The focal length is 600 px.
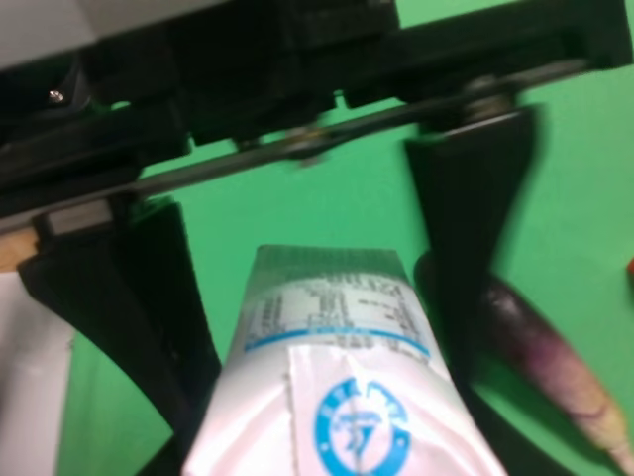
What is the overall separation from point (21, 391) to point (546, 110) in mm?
397

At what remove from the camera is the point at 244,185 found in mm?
417

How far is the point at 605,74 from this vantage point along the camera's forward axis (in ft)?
1.352

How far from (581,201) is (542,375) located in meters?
0.123

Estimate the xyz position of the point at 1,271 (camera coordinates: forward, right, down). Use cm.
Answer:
(44.9, -23.4, 2.4)

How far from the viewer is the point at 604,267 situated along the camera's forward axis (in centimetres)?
35.3

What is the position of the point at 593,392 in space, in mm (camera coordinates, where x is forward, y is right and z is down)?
(301, 136, 76)

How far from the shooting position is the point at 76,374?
0.380 m

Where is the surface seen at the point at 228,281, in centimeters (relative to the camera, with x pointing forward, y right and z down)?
(38.9, -5.9, 2.7)

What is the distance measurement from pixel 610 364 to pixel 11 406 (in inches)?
14.67

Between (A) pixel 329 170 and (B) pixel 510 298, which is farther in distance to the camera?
(A) pixel 329 170

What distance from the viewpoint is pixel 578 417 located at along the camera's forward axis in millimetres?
302

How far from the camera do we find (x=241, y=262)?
39.3cm

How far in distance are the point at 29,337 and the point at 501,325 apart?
0.319 metres

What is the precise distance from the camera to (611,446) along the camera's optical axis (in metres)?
0.300

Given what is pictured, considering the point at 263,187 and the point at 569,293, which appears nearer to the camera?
the point at 569,293

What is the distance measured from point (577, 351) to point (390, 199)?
0.467ft

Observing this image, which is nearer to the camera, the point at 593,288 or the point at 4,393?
the point at 593,288

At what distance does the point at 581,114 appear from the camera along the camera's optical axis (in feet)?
1.314

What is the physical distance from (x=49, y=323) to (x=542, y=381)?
1.077 feet

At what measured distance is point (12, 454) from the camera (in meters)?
0.391
